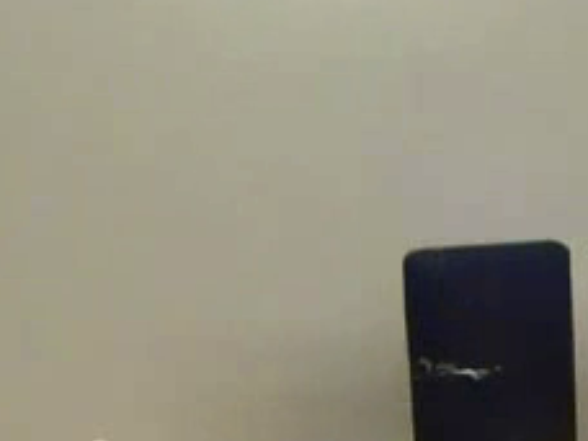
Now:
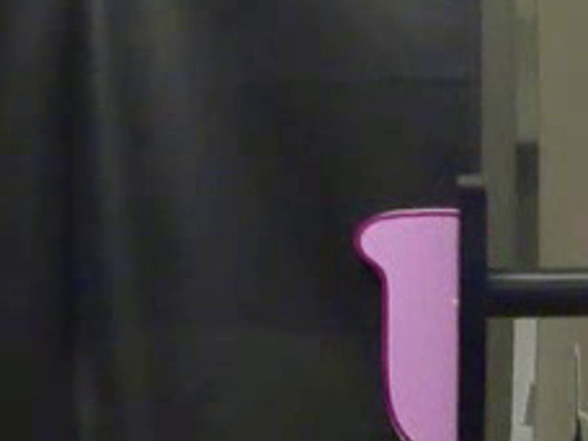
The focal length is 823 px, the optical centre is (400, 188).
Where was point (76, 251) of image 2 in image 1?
out of view
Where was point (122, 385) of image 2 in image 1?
out of view
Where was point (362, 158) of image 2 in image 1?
hidden
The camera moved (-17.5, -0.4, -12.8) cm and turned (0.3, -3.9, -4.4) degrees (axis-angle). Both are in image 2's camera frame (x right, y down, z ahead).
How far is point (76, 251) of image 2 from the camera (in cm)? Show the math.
In image 1: out of view, so can't triangulate
Depth ≈ 74.3 cm
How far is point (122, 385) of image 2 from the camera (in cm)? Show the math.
In image 1: out of view, so can't triangulate
Depth ≈ 74.1 cm
